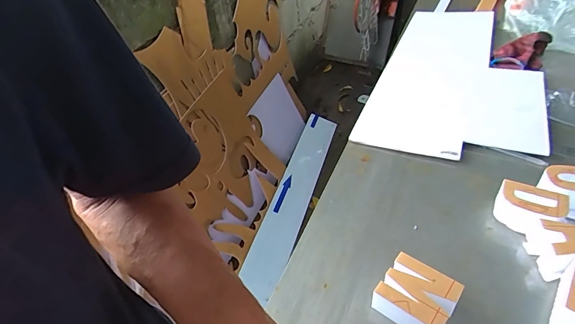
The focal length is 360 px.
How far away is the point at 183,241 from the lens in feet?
0.972

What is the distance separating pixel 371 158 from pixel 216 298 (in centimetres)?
46.6

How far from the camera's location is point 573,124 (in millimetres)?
695

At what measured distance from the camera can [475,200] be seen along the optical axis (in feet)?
1.903

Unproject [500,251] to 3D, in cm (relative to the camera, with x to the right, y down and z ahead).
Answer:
(30.5, 12.8, 52.0)

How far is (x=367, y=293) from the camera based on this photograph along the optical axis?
483 mm

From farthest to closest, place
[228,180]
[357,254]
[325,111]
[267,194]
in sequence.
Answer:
[325,111]
[267,194]
[228,180]
[357,254]

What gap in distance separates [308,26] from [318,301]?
1.962m

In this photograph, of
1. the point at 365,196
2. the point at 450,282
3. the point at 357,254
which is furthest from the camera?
the point at 365,196

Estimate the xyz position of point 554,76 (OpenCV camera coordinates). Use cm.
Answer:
(69.1, -22.1, 94.6)

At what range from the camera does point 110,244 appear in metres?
0.319

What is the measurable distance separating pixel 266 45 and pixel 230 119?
46.6 centimetres

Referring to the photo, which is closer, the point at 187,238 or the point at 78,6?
the point at 78,6

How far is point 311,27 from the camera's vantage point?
87.59 inches

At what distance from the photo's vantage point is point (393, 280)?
0.450 metres

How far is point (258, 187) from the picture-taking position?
5.209 feet

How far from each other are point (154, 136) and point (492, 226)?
1.656ft

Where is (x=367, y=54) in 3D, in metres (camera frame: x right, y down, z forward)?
(0.504, -0.675, 2.290)

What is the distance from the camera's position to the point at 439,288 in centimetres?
43.8

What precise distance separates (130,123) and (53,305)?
0.126m

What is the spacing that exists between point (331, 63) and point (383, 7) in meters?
0.512

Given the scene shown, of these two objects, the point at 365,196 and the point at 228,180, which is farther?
the point at 228,180

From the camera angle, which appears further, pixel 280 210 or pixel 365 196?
pixel 280 210
